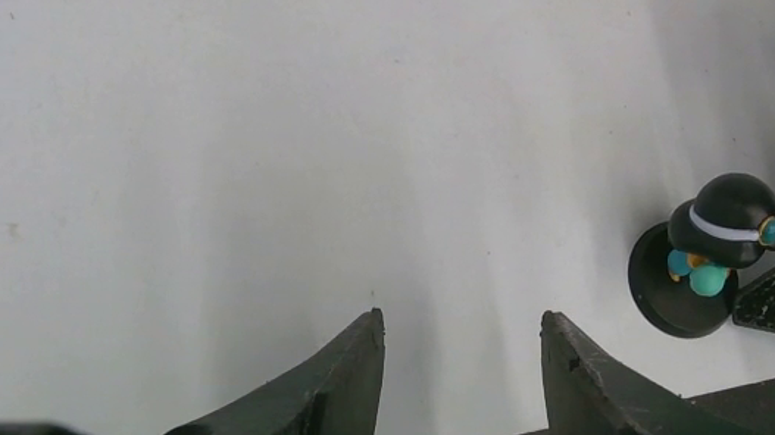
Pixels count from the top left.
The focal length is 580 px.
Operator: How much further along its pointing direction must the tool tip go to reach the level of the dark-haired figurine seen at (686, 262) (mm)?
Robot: 44 mm.
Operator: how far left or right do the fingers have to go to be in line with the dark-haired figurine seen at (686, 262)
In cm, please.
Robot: 8 cm to the right.
